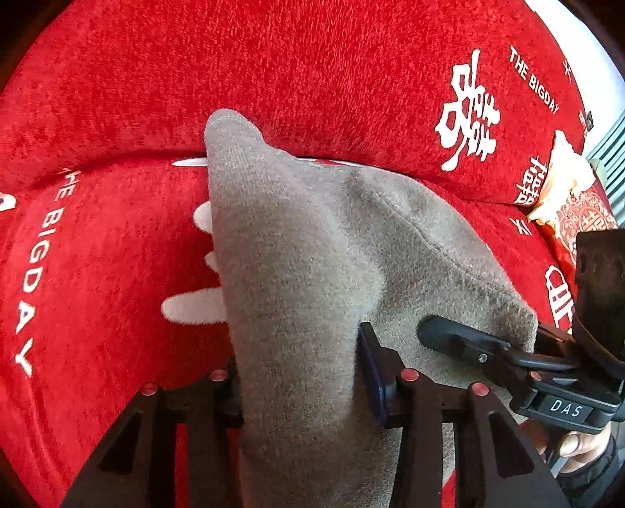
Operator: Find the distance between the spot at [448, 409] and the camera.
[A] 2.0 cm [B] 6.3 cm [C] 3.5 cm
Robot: B
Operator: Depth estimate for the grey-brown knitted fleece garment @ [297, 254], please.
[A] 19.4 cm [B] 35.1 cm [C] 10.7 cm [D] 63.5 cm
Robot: C
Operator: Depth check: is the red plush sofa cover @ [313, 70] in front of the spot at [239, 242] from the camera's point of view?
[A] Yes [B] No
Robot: B
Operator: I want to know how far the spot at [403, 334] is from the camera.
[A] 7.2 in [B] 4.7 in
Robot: B
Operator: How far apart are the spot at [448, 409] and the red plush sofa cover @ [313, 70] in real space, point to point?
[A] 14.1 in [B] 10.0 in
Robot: B
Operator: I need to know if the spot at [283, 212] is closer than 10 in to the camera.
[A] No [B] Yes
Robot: B
